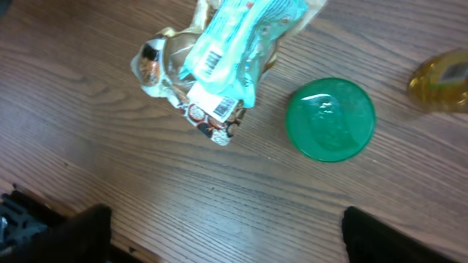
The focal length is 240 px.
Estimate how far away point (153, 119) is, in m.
0.302
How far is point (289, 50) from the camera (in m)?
0.260
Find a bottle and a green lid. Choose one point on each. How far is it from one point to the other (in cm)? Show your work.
Bottle: at (437, 87), depth ≈ 19.5 cm
Green lid: at (330, 113), depth ≈ 17.6 cm
Offset across the image ≈ 10.0 cm
Depth offset = 19.5 - 17.6 = 1.9 cm
Straight-line distance = √(offset across the image² + depth offset²) = √(10.0² + 1.9²) = 10.2 cm
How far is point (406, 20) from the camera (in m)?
0.235
